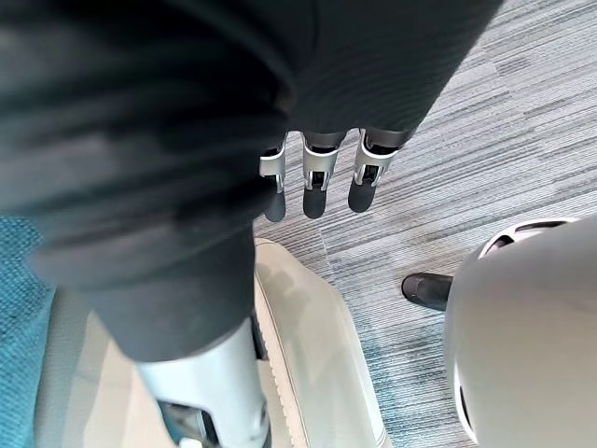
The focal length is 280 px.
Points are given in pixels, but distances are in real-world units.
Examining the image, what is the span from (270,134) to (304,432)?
22.8 centimetres

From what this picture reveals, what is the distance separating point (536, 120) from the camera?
54.6 centimetres

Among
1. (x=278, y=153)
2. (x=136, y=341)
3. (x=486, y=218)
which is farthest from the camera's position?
(x=486, y=218)

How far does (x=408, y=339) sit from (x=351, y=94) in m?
0.59

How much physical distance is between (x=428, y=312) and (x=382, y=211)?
0.22 m

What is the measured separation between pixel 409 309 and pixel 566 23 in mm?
676

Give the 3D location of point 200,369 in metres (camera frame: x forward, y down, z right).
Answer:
(0.060, 0.028, -0.019)

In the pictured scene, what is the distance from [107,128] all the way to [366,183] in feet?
0.45

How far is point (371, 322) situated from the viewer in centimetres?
58.9

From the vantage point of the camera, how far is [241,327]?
6.5cm

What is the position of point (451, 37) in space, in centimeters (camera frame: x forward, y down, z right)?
(6.1, -4.3, 3.4)

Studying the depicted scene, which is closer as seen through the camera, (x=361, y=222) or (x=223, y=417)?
(x=223, y=417)

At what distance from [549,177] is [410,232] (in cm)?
26.6

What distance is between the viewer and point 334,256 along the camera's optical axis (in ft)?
2.04

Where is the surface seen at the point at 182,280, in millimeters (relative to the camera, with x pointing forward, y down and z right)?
(55, 9, -21)

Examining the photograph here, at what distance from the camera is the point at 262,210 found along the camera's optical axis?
6.5cm

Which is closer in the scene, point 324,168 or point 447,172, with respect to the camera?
point 324,168

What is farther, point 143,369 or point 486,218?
point 486,218

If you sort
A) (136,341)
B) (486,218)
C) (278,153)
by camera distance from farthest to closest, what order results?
(486,218) → (278,153) → (136,341)

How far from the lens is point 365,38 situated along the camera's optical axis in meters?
0.06

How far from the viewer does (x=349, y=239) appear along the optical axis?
0.62 meters

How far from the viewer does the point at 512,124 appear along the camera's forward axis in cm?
55.8

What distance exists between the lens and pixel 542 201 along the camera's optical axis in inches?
20.50
